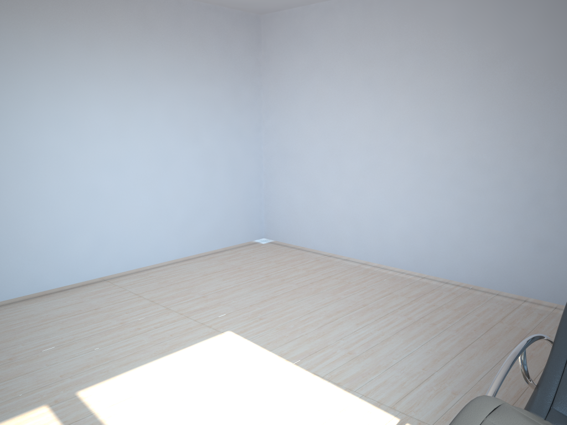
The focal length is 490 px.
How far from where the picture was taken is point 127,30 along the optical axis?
493 centimetres

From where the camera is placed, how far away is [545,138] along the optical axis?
4.16m

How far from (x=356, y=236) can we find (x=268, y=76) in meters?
2.34

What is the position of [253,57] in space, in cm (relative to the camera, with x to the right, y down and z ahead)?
(-37, -195, 620)

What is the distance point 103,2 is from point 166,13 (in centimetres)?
71

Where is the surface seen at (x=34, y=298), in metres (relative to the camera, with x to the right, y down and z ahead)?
(-2.32, 0.80, 4.57)

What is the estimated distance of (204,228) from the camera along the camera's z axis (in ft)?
19.5

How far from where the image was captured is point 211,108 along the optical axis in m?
5.81

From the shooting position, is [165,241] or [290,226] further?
[290,226]

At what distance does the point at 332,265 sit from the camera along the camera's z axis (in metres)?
5.56

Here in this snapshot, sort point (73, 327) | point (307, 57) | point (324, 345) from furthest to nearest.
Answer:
point (307, 57)
point (73, 327)
point (324, 345)

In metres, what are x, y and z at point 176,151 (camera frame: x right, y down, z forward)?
(-1.20, -0.68, 5.53)

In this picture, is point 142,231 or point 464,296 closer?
point 464,296

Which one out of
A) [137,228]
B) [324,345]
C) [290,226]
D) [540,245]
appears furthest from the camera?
[290,226]

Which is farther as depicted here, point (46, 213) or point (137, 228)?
point (137, 228)

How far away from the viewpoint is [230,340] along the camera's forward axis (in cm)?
367

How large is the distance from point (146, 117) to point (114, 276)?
172 cm

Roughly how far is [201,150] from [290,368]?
128 inches

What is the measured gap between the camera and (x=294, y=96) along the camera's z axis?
6004mm

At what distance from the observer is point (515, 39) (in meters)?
4.21

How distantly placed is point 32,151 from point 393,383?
362 cm

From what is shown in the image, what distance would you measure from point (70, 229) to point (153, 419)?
2639 millimetres

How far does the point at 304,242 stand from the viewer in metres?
6.22
